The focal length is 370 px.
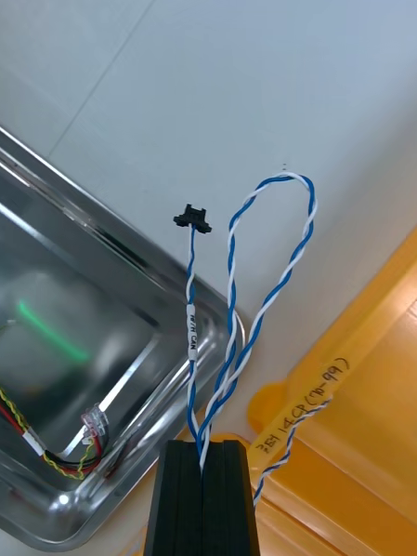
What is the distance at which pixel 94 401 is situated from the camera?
296mm

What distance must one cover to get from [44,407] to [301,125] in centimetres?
29.5

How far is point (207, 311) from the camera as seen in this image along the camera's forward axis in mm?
267

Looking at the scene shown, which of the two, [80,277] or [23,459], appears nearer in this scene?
[80,277]

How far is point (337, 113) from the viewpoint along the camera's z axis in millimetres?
251

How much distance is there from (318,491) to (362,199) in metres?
0.206

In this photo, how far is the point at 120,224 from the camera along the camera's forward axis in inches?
10.22

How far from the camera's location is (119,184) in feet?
0.869

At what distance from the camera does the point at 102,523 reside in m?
0.287

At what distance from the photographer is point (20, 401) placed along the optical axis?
29.9 centimetres

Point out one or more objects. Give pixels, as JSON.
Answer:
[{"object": "cable", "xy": [267, 287]}]

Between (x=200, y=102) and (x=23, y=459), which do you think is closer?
(x=200, y=102)

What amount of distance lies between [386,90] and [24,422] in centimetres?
37.4

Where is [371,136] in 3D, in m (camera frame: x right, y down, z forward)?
(0.114, -0.099, 0.253)

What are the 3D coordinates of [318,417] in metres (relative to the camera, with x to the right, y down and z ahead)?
(0.087, 0.111, 0.293)

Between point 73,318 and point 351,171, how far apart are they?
0.764ft

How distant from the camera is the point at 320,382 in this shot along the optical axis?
21.7 cm

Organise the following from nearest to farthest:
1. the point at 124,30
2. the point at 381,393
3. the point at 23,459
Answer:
the point at 124,30 < the point at 381,393 < the point at 23,459
